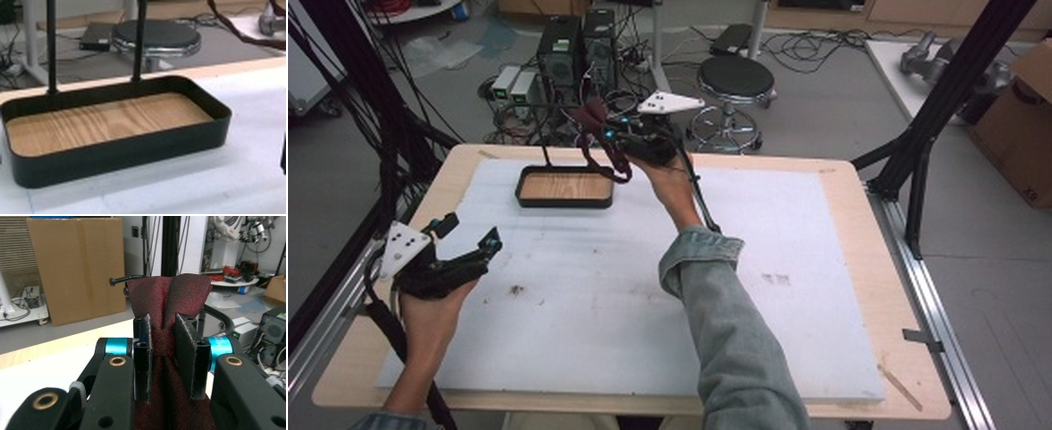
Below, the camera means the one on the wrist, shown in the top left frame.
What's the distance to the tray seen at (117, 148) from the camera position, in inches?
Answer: roughly 12.8 in
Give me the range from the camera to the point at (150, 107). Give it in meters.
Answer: roughly 0.413 m
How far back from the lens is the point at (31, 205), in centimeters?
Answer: roughly 28.9 cm
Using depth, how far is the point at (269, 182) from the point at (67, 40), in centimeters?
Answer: roughly 222.6 cm
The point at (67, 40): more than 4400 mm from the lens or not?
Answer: no
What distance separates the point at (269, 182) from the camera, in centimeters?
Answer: roughly 33.4 cm
